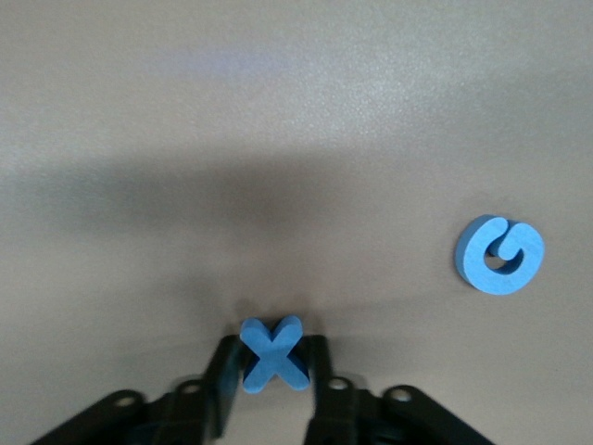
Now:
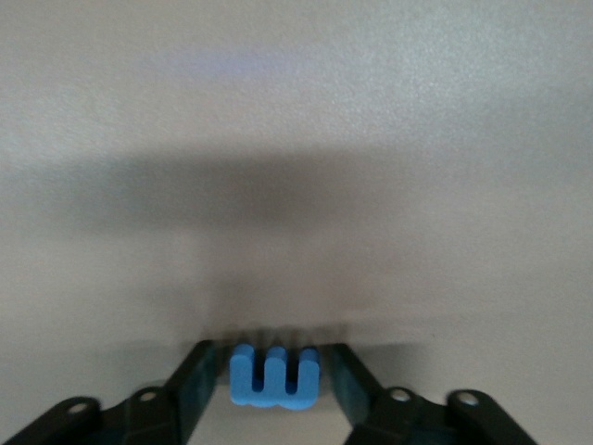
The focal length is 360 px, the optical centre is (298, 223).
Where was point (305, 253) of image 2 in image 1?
[154, 354]
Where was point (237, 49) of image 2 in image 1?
[66, 186]
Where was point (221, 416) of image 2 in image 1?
out of view
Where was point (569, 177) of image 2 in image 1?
[373, 276]
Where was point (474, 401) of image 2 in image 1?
on the gripper
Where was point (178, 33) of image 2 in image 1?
[9, 175]
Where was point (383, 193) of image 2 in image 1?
[215, 299]
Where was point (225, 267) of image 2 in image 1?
[84, 370]
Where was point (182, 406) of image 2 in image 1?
on the gripper
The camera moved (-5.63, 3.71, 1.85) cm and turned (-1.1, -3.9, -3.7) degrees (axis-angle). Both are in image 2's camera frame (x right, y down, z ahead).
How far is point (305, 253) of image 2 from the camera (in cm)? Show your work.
Same point in image 1: (154, 354)
Lens distortion: small
Corrected for the turn = (154, 354) rotated by (1.1, 3.9, 3.7) degrees = (175, 335)
Shift in x = 175 - 305 = -130 px
Pixels from centre = 175 - 298 = -123 px
Depth = (focal length × move right - pixels from centre × move ahead) / shift = (360 × (-5.63) - (-123) × 1.85) / (-130) = (-2026.8 - (-227.55)) / (-130) = -1799.25 / (-130) = 13.8 cm
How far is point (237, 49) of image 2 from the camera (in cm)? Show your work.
Same point in image 1: (66, 186)
Lens distortion: small
Corrected for the turn = (66, 186) rotated by (1.1, 3.9, 3.7) degrees = (102, 167)
Shift in x = 102 - 237 = -135 px
Pixels from centre = 102 - 298 = -196 px
Depth = (focal length × move right - pixels from centre × move ahead) / shift = (360 × (-5.63) - (-196) × 1.85) / (-135) = (-2026.8 - (-362.6)) / (-135) = -1664.2 / (-135) = 12.3 cm
